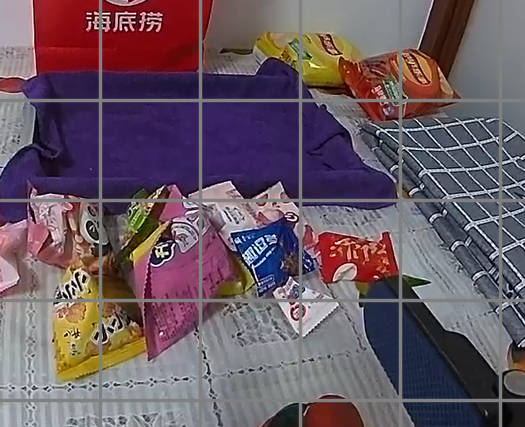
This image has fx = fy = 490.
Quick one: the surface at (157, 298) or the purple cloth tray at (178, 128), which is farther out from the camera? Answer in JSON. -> {"value": "purple cloth tray at (178, 128)"}
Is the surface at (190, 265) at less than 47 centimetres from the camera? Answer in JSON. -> {"value": true}
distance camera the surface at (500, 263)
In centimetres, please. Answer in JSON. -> {"value_cm": 44}
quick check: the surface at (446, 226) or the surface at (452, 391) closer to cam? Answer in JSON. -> {"value": "surface at (452, 391)"}
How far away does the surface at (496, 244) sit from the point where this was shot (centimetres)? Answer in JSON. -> {"value_cm": 46}
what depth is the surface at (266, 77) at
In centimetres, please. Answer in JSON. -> {"value_cm": 62}
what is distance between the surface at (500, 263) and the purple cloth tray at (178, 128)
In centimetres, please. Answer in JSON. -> {"value_cm": 38}
